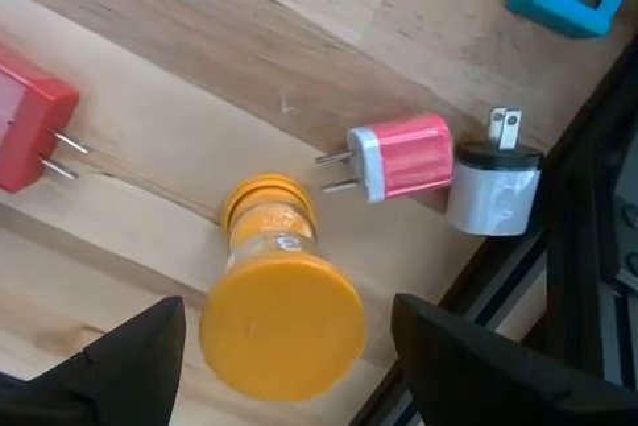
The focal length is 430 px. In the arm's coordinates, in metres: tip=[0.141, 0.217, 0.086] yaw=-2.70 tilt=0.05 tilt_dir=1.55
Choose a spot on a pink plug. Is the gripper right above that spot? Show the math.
Pink plug: at (402, 157)
Spot straight below the gripper: (297, 309)
Offset right in the image: about 0.045 m
Offset up in the image: about 0.024 m
Image right, in the arm's axes = (cos(yaw), sin(yaw)) = (cos(-2.70), sin(-2.70)) = (-0.904, -0.427)
Image up, in the arm's axes = (-sin(yaw), cos(yaw)) = (0.427, -0.904)
Move = offset right * image right + offset up * image up = 0.045 * (-0.904, -0.427) + 0.024 * (0.427, -0.904) = (-0.030, -0.041) m
New position = tip + move = (0.141, 0.217) + (-0.030, -0.041) = (0.111, 0.176) m
Length of the move = sqrt((-0.030)^2 + (-0.041)^2) = 0.051 m
Lined up (within 0.02 m)? 0.051 >= 0.02, so no
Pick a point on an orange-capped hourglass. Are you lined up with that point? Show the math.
Orange-capped hourglass: at (281, 314)
Spot straight below the gripper: (297, 309)
Offset right in the image: about -0.004 m
Offset up in the image: about 0.002 m
Image right, in the arm's axes = (cos(yaw), sin(yaw)) = (cos(-2.70), sin(-2.70)) = (-0.904, -0.427)
Image up, in the arm's axes = (-sin(yaw), cos(yaw)) = (0.427, -0.904)
Move = offset right * image right + offset up * image up = -0.004 * (-0.904, -0.427) + 0.002 * (0.427, -0.904) = (0.004, 0.000) m
New position = tip + move = (0.141, 0.217) + (0.004, 0.000) = (0.145, 0.217) m
Length of the move = sqrt(0.004^2 + 0.000^2) = 0.004 m
Lined up (within 0.02 m)? 0.004 < 0.02, so yes
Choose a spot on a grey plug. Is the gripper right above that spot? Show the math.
Grey plug: at (494, 193)
Spot straight below the gripper: (297, 309)
Offset right in the image: about 0.083 m
Offset up in the image: about 0.010 m
Image right, in the arm's axes = (cos(yaw), sin(yaw)) = (cos(-2.70), sin(-2.70)) = (-0.904, -0.427)
Image up, in the arm's axes = (-sin(yaw), cos(yaw)) = (0.427, -0.904)
Move = offset right * image right + offset up * image up = 0.083 * (-0.904, -0.427) + 0.010 * (0.427, -0.904) = (-0.071, -0.044) m
New position = tip + move = (0.141, 0.217) + (-0.071, -0.044) = (0.070, 0.173) m
Length of the move = sqrt((-0.071)^2 + (-0.044)^2) = 0.084 m
Lined up (within 0.02 m)? 0.084 >= 0.02, so no
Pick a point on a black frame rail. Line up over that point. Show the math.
Black frame rail: at (604, 198)
Spot straight below the gripper: (297, 309)
Offset right in the image: about 0.120 m
Offset up in the image: about 0.012 m
Image right, in the arm's axes = (cos(yaw), sin(yaw)) = (cos(-2.70), sin(-2.70)) = (-0.904, -0.427)
Image up, in the arm's axes = (-sin(yaw), cos(yaw)) = (0.427, -0.904)
Move = offset right * image right + offset up * image up = 0.120 * (-0.904, -0.427) + 0.012 * (0.427, -0.904) = (-0.103, -0.062) m
New position = tip + move = (0.141, 0.217) + (-0.103, -0.062) = (0.038, 0.155) m
Length of the move = sqrt((-0.103)^2 + (-0.062)^2) = 0.120 m
Lined up before moving (within 0.02 m)? 0.120 >= 0.02, so no
